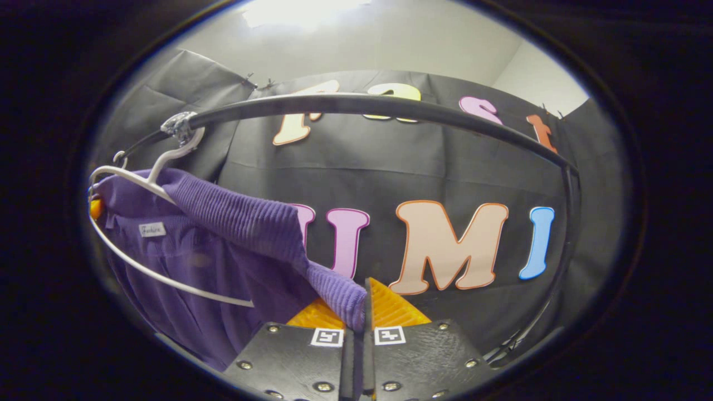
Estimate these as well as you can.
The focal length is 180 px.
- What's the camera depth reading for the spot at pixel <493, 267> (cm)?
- approximately 40.4 cm
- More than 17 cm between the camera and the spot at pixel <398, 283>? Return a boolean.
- true
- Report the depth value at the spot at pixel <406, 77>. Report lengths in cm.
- approximately 57.4 cm
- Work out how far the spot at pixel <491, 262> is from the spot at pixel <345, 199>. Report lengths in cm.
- approximately 50.0 cm
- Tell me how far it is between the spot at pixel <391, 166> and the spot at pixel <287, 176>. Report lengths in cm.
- approximately 33.5 cm
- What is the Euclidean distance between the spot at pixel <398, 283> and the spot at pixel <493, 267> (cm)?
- approximately 31.3 cm
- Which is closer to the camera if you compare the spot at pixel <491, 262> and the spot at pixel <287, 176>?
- the spot at pixel <491, 262>
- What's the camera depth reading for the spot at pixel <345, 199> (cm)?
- approximately 49.5 cm
